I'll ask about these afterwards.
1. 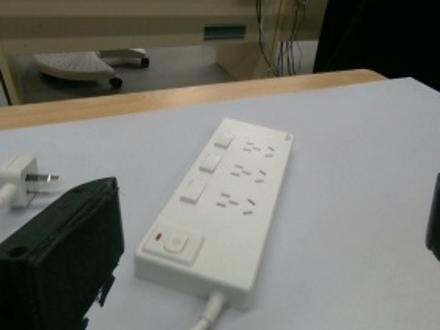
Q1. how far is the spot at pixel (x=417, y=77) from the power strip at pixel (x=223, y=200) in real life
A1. About 1.207 m

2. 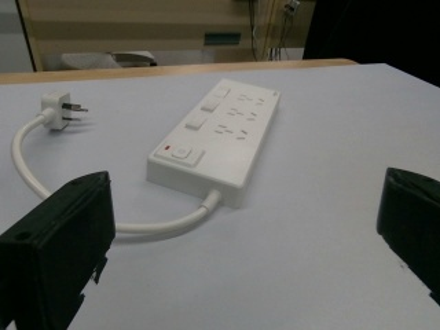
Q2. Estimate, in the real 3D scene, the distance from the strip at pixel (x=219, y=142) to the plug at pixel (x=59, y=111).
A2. About 0.164 m

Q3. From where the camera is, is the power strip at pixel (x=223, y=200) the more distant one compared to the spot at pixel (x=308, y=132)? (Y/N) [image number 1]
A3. N

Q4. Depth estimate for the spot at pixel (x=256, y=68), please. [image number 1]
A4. About 1.844 m

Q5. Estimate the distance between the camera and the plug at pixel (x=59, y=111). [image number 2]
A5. About 0.297 m

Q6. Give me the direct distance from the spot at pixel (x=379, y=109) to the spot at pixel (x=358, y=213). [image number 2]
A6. About 0.263 m

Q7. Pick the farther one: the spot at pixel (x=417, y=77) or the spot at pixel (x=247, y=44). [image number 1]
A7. The spot at pixel (x=247, y=44)

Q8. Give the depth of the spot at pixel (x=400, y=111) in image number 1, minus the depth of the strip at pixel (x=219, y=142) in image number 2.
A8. 0.235 m

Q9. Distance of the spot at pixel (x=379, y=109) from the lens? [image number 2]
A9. About 0.462 m

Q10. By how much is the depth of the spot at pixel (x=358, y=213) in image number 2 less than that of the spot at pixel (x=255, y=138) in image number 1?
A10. 0.104 m

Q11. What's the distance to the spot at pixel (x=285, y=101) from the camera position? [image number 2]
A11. About 0.446 m

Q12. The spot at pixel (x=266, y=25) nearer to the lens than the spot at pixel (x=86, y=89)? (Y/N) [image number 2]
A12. N

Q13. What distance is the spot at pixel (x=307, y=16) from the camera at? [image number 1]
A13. About 1.672 m

